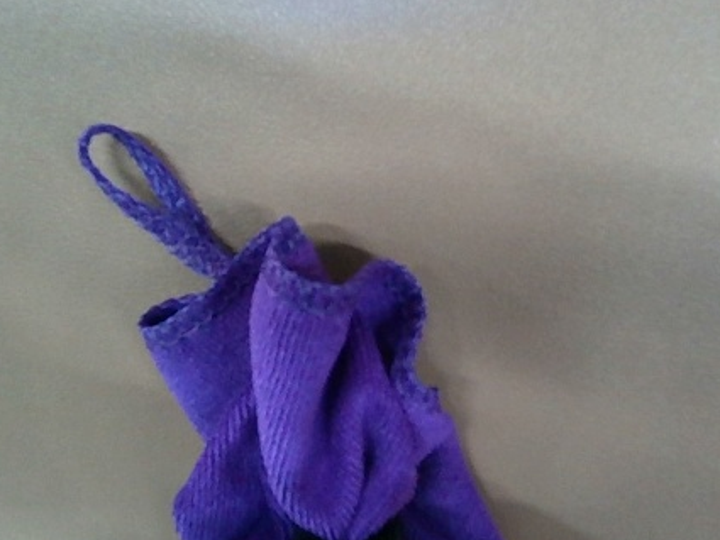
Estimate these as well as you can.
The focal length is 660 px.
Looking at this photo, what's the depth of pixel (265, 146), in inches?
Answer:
5.5 in
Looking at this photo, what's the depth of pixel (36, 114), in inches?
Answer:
5.6 in
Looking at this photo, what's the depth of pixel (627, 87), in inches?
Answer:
5.1 in
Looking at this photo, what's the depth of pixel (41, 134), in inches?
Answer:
5.7 in
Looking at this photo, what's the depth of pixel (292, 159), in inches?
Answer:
5.5 in
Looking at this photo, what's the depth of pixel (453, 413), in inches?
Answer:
6.0 in
